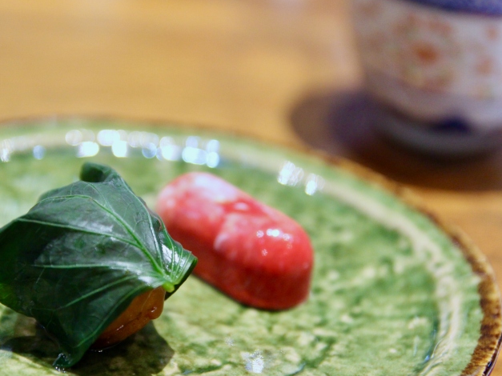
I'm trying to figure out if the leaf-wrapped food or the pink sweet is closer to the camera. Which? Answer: leaf-wrapped food
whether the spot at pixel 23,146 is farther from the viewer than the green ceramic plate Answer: Yep.
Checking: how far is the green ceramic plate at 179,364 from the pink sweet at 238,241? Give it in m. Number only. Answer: 0.042
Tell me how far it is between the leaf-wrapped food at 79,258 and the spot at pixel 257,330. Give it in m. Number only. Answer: 0.052
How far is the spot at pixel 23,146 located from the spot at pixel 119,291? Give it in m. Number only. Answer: 0.094
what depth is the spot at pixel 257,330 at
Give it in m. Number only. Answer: 0.274
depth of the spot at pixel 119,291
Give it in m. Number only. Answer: 0.241
